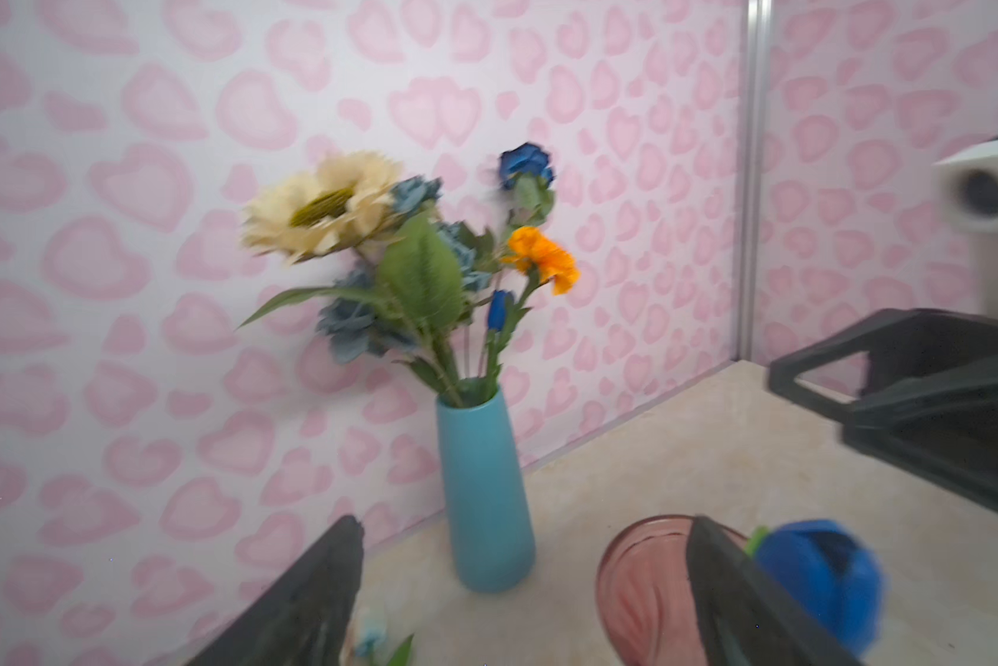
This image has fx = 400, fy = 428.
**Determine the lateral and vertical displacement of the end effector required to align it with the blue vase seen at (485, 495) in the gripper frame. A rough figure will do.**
Shift 3 cm left and 25 cm down.

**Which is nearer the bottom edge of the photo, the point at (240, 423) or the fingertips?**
The fingertips are nearer the bottom of the photo than the point at (240, 423).

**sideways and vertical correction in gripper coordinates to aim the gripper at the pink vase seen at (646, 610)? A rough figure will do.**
Go 7 cm right and 15 cm down.

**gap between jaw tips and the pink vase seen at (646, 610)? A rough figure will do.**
About 18 cm straight-line.

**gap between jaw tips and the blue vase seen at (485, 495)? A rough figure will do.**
About 34 cm straight-line.

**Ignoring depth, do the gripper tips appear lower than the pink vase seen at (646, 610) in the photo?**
No.

